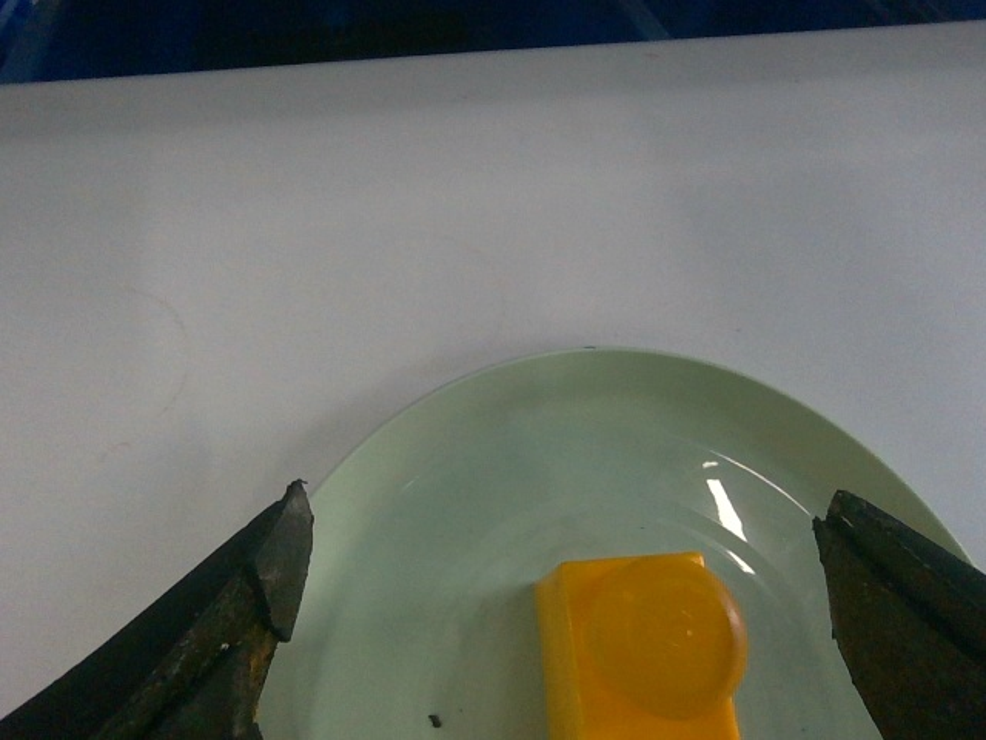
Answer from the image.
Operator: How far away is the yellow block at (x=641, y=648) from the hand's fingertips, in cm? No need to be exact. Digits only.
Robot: 3
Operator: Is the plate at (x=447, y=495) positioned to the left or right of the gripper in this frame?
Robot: left
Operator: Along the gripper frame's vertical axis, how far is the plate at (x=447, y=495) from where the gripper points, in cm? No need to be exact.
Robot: down by 4
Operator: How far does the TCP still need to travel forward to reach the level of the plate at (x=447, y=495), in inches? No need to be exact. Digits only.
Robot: 2
